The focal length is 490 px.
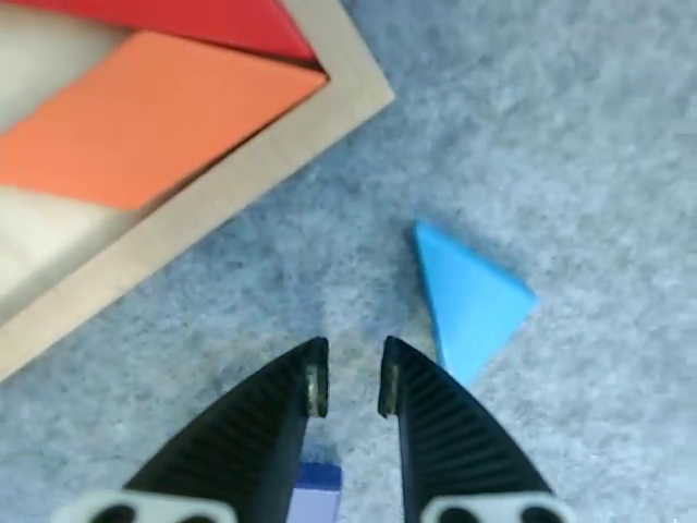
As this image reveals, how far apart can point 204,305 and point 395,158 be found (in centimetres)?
5.9

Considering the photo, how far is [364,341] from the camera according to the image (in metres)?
0.13

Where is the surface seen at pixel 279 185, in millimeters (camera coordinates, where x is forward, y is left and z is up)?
(112, 19, 18)

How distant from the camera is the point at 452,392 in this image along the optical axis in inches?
4.01

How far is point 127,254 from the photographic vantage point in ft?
0.35

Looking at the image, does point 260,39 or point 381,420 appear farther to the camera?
point 381,420

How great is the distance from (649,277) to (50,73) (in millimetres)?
146

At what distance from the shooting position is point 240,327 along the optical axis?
125 millimetres

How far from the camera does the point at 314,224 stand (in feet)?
0.38

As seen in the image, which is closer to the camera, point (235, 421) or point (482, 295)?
point (235, 421)

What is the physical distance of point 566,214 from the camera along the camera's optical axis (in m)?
0.12

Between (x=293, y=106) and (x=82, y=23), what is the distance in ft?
0.15

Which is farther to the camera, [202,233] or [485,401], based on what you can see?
[485,401]

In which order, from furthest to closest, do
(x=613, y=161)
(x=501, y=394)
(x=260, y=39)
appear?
1. (x=501, y=394)
2. (x=613, y=161)
3. (x=260, y=39)

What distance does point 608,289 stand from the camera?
4.94 inches

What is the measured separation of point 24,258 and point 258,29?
0.255ft

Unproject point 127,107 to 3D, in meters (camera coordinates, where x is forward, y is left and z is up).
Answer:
(0.094, 0.044, 0.029)

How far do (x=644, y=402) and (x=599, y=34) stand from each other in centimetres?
9.9

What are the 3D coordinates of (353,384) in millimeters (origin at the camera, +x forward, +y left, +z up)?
(133, 2, -33)

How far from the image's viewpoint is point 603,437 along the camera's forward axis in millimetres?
143

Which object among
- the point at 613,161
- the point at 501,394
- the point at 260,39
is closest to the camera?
the point at 260,39

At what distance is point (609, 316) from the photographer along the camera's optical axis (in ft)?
0.42

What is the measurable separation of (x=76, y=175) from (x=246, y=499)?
70mm
